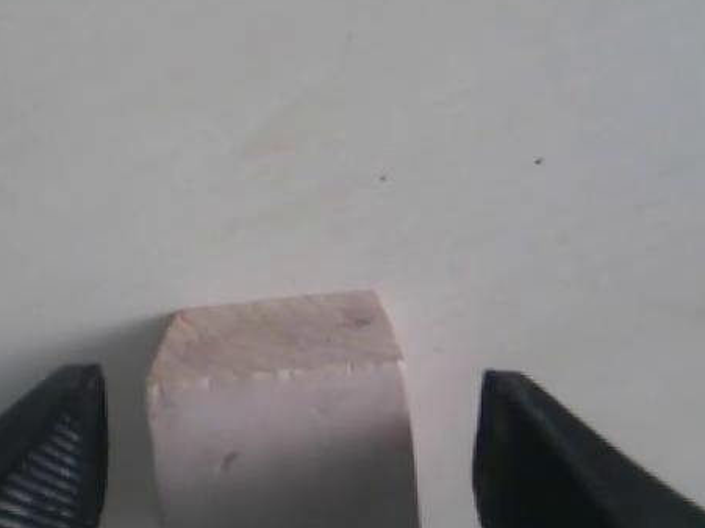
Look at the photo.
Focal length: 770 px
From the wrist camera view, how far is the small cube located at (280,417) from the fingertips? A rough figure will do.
9 mm
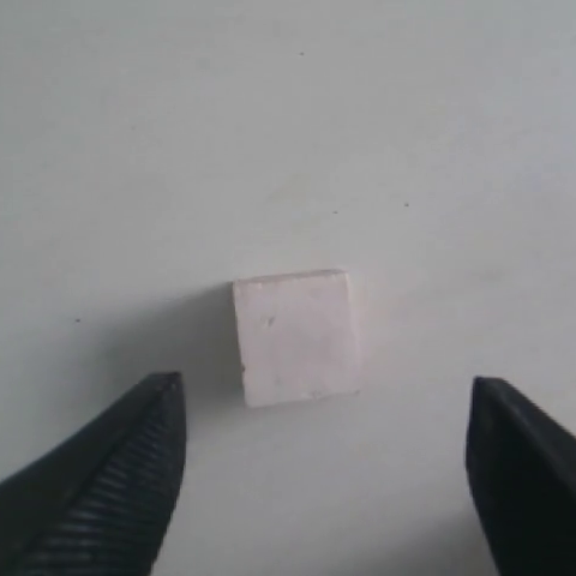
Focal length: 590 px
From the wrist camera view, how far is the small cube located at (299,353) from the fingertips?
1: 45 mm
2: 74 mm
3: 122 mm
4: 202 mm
2
